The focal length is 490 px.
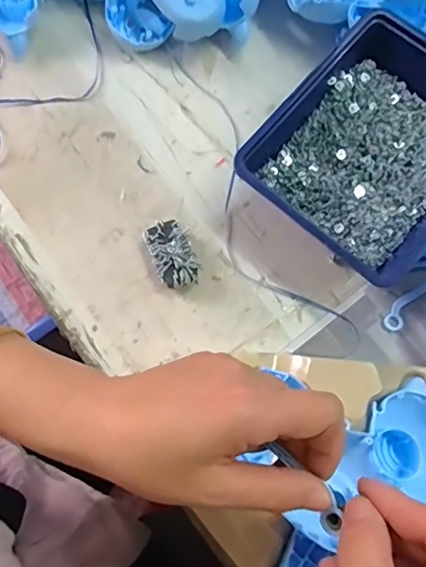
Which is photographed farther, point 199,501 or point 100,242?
point 100,242

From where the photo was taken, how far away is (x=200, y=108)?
43.5 centimetres

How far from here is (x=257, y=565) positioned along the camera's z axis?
0.30 m

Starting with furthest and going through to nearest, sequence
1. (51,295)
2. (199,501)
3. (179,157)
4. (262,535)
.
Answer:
(179,157) > (51,295) > (262,535) > (199,501)

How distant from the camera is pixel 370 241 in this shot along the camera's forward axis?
0.37m

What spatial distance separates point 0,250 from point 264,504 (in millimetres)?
1044

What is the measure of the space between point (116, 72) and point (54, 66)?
6.0 centimetres

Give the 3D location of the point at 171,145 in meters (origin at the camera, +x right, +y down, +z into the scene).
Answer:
(-0.037, -0.119, 0.422)

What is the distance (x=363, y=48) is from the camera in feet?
1.27

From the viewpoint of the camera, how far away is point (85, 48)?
0.45 m

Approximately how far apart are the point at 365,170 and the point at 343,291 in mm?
95

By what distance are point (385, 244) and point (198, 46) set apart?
0.818ft

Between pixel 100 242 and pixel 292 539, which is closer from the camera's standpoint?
pixel 292 539

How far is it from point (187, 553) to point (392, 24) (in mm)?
513

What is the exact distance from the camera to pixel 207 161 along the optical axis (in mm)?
420

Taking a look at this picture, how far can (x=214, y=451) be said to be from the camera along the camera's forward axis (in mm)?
220

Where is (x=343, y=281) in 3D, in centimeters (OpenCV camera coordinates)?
(10.1, -0.2, 39.4)

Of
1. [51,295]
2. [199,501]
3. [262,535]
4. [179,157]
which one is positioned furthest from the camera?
[179,157]

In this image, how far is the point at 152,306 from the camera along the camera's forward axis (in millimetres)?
383

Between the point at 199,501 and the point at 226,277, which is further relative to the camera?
the point at 226,277

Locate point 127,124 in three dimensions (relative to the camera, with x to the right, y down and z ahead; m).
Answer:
(-0.076, -0.140, 0.428)

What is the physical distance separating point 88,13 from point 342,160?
28.4 centimetres

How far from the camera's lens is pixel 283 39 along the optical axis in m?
0.45
